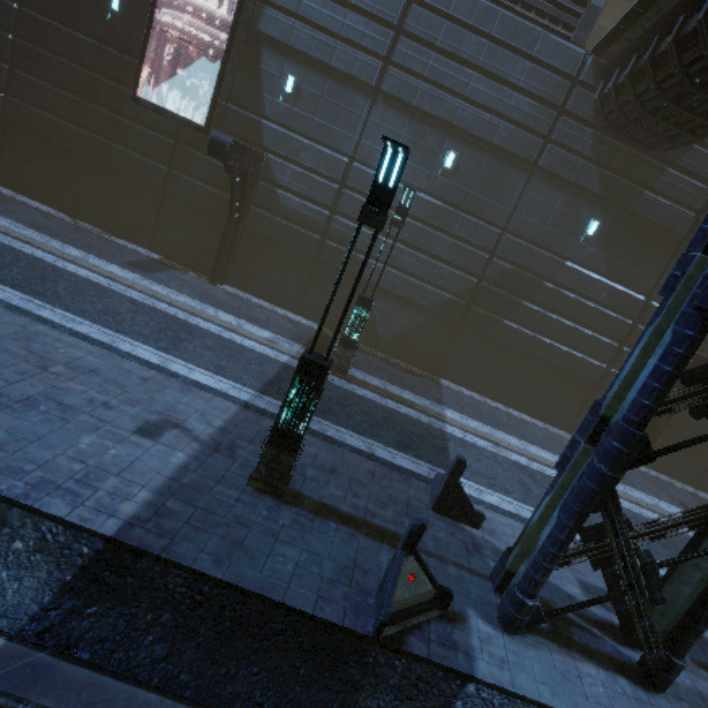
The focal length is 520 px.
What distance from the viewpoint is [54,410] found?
8.71 metres

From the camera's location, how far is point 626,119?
1580cm

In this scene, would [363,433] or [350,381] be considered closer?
[363,433]

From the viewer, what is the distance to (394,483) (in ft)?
35.1

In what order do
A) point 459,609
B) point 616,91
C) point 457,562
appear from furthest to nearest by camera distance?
point 616,91, point 457,562, point 459,609

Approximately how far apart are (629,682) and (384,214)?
809cm

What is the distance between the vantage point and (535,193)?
18.7m

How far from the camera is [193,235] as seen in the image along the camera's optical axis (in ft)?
67.9

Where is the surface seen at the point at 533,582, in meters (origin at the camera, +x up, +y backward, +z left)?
(-3.42, -7.24, -2.70)

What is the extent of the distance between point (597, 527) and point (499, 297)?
1253cm

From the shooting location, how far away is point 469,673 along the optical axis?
6.42m

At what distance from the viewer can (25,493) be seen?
6.76 m

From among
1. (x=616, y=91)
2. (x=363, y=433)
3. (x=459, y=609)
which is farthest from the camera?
(x=616, y=91)

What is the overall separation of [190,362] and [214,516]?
5.69 metres

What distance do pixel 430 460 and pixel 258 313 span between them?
29.9 feet

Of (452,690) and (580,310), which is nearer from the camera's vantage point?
(452,690)

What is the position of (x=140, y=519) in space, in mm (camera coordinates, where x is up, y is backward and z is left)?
(-2262, -7033, 2858)

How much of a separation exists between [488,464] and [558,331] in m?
8.01

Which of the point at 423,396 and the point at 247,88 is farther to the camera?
the point at 247,88

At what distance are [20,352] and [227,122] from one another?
12.4 meters

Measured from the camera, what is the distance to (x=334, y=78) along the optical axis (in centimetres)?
1886

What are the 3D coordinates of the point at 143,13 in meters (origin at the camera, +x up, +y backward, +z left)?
(11.18, -19.25, 6.90)

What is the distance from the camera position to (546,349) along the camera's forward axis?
19658 mm
